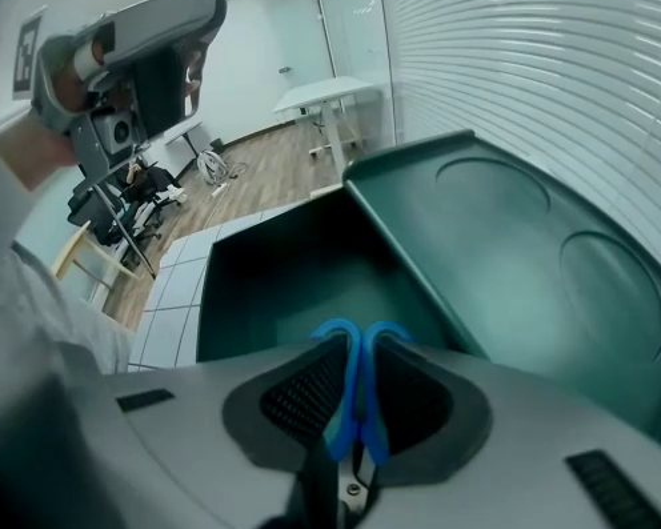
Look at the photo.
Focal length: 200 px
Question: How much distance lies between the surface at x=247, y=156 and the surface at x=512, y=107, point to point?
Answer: 3326 millimetres

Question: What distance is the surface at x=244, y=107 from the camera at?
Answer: 2853 millimetres

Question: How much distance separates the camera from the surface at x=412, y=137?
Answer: 715 millimetres

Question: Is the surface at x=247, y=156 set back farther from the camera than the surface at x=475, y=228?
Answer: yep

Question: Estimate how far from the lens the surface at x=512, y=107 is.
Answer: 212 millimetres

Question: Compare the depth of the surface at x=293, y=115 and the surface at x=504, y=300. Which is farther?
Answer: the surface at x=293, y=115

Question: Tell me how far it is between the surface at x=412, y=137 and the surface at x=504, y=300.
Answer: 899 millimetres

